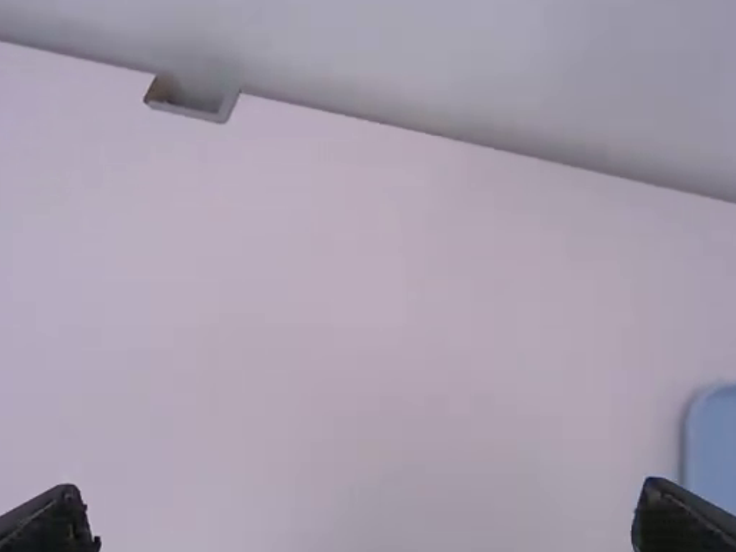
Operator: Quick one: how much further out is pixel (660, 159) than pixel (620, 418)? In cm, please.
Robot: 8.9 cm.
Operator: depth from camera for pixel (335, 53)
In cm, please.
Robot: 40.2 cm.
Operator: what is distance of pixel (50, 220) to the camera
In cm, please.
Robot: 36.1 cm.
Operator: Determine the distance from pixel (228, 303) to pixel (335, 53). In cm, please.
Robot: 19.4 cm.
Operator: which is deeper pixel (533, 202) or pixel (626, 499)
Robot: Pixel (533, 202).
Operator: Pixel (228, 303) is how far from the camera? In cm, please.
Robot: 34.2 cm.
